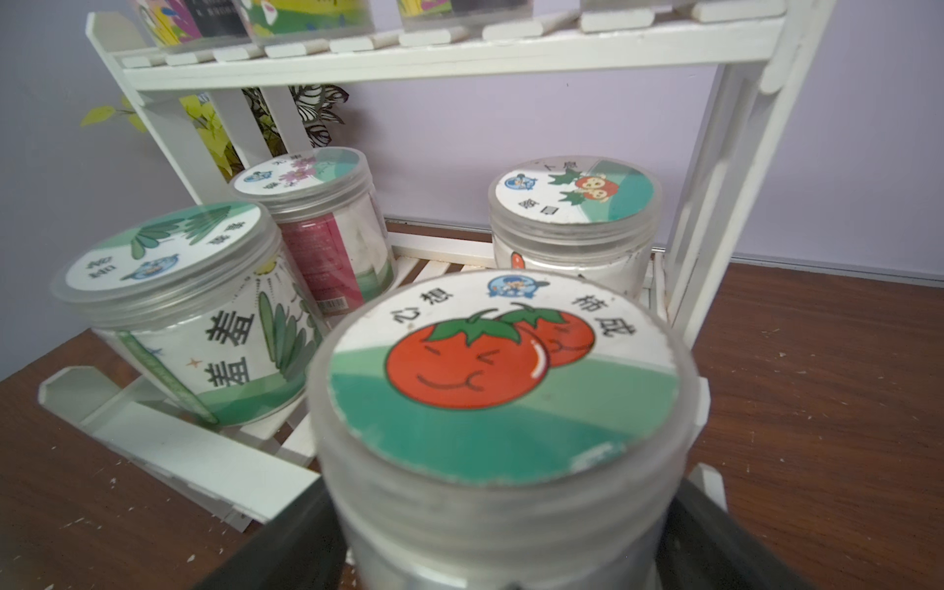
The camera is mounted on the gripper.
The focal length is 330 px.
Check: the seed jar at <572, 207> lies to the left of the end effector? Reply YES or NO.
NO
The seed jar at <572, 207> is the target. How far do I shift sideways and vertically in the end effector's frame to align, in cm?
Right by 3.5 cm; up by 5.2 cm
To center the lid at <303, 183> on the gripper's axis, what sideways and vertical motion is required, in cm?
Left by 12.2 cm; up by 5.5 cm
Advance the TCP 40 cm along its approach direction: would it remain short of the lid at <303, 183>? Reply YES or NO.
NO
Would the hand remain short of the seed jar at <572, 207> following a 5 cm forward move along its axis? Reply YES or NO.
YES
